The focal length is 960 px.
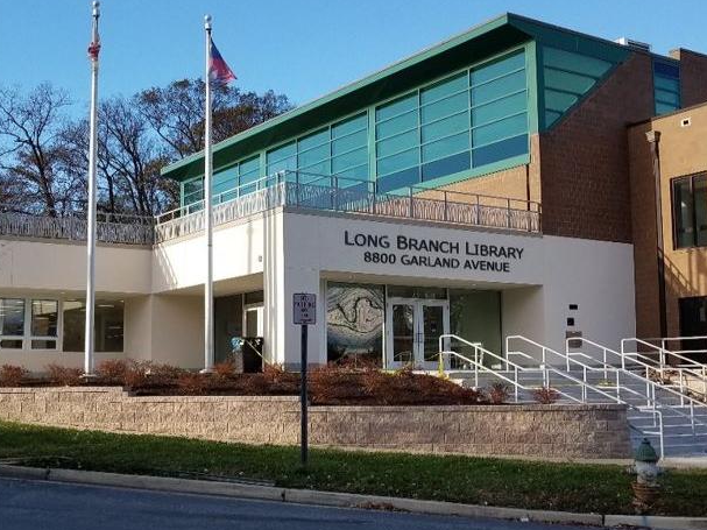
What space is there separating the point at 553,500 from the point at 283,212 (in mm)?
13411

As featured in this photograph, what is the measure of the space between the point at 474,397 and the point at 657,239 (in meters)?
13.7

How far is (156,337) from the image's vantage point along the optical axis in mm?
28654

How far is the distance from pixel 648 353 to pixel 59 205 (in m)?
34.5

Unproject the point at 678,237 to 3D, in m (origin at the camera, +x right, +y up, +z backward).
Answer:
(9.41, 0.81, -27.80)

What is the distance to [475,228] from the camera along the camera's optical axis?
25912 millimetres

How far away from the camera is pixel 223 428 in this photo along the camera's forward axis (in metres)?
16.5

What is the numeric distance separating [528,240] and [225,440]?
13.2 meters

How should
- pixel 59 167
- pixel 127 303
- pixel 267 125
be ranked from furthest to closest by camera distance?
pixel 59 167 → pixel 267 125 → pixel 127 303

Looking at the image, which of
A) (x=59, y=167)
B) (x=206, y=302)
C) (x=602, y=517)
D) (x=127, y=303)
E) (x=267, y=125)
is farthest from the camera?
(x=59, y=167)

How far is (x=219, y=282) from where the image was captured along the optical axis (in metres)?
26.3

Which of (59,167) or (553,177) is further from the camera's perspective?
(59,167)

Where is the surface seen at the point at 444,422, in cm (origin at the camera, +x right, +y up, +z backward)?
(148, -256, -1564)

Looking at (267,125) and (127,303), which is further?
(267,125)

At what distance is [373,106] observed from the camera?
34041 mm

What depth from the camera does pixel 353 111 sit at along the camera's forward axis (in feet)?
115

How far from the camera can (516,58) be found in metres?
28.8

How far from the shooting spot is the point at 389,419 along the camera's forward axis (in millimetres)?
15628

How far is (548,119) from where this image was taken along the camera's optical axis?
28045 millimetres

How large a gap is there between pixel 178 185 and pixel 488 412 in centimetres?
3892

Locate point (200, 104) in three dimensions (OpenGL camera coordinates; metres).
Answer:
(-8.59, 9.06, -54.70)

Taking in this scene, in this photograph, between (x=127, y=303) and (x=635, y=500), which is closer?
(x=635, y=500)

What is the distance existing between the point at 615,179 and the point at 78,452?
20055 mm
